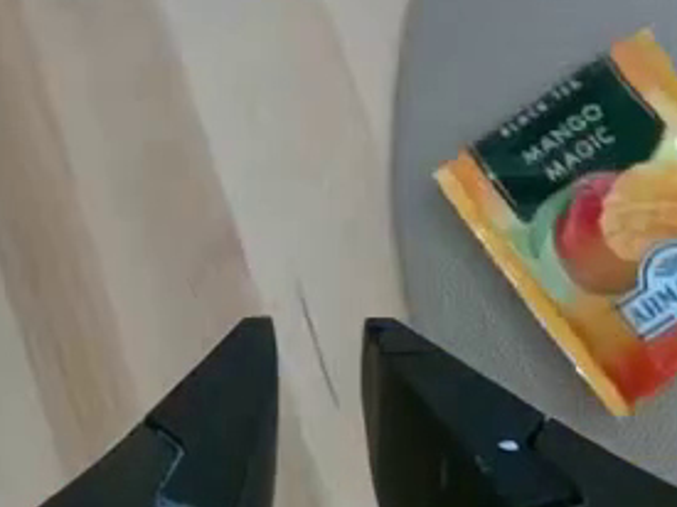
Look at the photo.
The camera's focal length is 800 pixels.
- Looking at this photo, what's the depth of the spot at (481, 505)?
[A] 2.8 in [B] 5.0 in
- [A] 2.8 in
- How far is the orange mango packet at (636, 215) from where the picture was taken?
[A] 28.6 in [B] 18.8 in [C] 12.4 in [D] 8.2 in
- [D] 8.2 in
- How far off is the spot at (363, 6) from whoever took this picture?
[A] 18.8 in [B] 2.1 in [C] 4.3 in [D] 9.0 in
- [D] 9.0 in
- Estimate how far the orange mango packet at (636, 215) lies from the spot at (363, 6) in the physical scene.
[A] 2.4 in [B] 3.7 in
- [B] 3.7 in
- If you measured straight from the spot at (481, 505) to the spot at (148, 289) with a ruler, what would you get?
[A] 2.4 in [B] 6.8 in [C] 1.4 in [D] 4.0 in
- [B] 6.8 in
- How far is the spot at (94, 271) away from the spot at (520, 385)?
[A] 2.6 in [B] 4.9 in
- [B] 4.9 in
